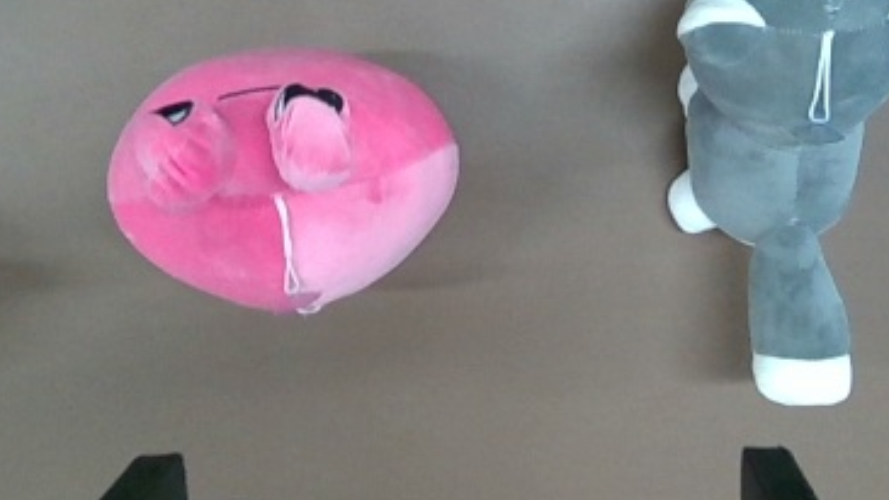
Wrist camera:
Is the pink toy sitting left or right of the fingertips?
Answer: left
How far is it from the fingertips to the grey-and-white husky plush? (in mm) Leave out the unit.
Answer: 336
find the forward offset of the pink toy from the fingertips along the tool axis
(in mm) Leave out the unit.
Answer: 281
